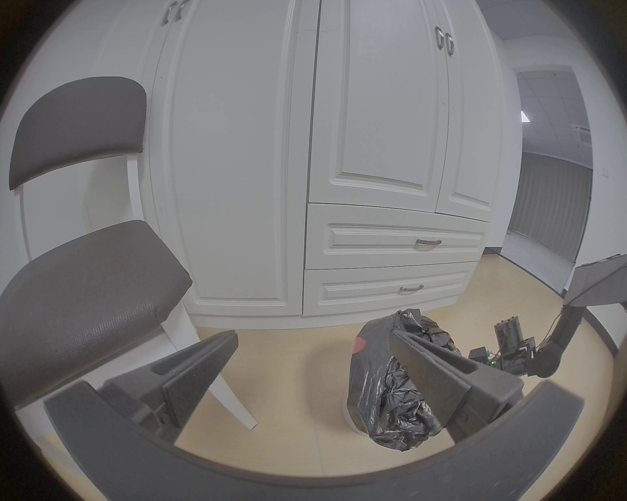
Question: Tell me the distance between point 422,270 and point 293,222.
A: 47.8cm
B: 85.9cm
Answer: A

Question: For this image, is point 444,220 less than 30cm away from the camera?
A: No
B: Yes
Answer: A

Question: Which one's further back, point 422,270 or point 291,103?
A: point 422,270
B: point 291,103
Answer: A

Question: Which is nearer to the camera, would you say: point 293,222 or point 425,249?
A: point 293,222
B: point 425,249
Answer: A

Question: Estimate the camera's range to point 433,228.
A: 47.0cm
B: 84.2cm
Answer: A

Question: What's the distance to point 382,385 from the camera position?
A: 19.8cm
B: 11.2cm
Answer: A

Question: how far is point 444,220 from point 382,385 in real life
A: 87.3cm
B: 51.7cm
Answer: B

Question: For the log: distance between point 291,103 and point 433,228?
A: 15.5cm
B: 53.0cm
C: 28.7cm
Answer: B

